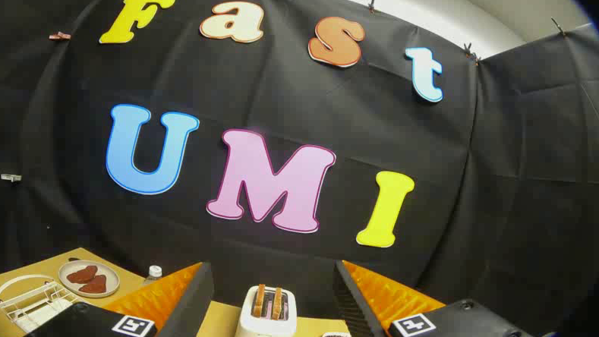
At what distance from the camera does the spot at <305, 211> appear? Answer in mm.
749mm
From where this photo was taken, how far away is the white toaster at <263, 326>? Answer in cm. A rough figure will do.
39cm
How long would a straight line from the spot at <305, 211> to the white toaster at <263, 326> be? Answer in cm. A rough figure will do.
42cm
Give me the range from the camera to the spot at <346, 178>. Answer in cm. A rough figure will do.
78cm
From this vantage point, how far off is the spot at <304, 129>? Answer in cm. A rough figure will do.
76cm
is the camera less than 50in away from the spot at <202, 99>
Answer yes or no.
yes
